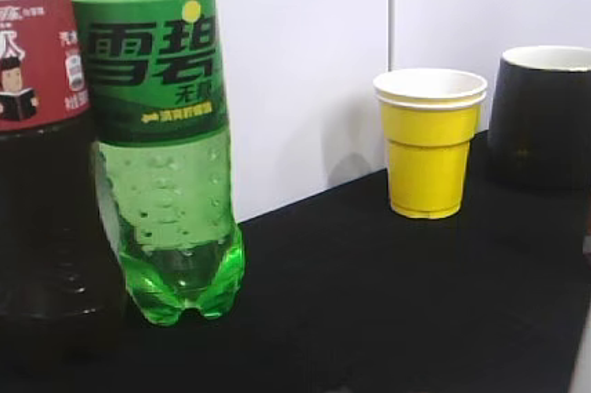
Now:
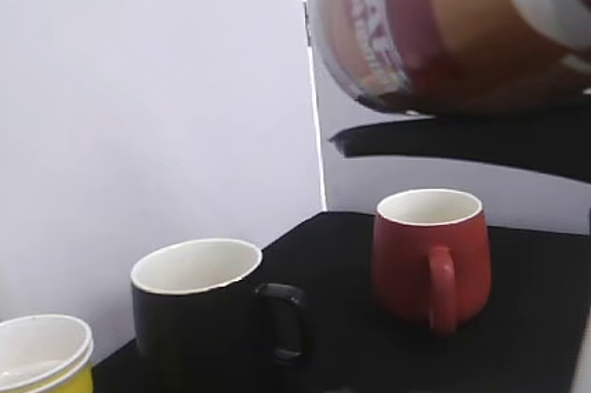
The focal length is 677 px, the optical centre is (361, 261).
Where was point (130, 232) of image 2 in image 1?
[482, 43]
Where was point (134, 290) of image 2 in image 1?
[502, 65]
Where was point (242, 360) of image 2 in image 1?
[586, 144]
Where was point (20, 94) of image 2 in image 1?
out of view
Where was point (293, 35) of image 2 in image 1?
out of view
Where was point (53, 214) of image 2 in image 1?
[440, 4]
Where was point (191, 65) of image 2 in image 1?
out of view
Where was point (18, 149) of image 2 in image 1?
out of view
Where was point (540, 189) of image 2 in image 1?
out of view
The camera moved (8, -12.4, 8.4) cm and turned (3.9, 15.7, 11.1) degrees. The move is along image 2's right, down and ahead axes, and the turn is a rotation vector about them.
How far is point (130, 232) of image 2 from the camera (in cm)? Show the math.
In image 1: (482, 43)
Lens distortion: small
Corrected for the turn = (482, 43) rotated by (-3.9, -15.7, -11.1) degrees = (257, 92)
Disparity in y = 92 - 232 = -140 px
Pixels from centre = 92 - 261 = -169 px
Depth = (focal length * move down - pixels from centre * move ahead) / disparity = (677 * (-12.4) - (-169) * 8.4) / (-140) = (-8394.8 - (-1419.6)) / (-140) = -6975.2 / (-140) = 49.8 cm
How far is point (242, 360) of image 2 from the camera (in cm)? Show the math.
In image 1: (586, 144)
Lens distortion: small
Corrected for the turn = (586, 144) rotated by (-3.9, -15.7, -11.1) degrees = (372, 174)
Disparity in y = 174 - 360 = -186 px
Pixels from centre = 174 - 261 = -87 px
Depth = (focal length * move down - pixels from centre * move ahead) / disparity = (677 * (-12.4) - (-87) * 8.4) / (-186) = (-8394.8 - (-730.8)) / (-186) = -7664 / (-186) = 41.2 cm
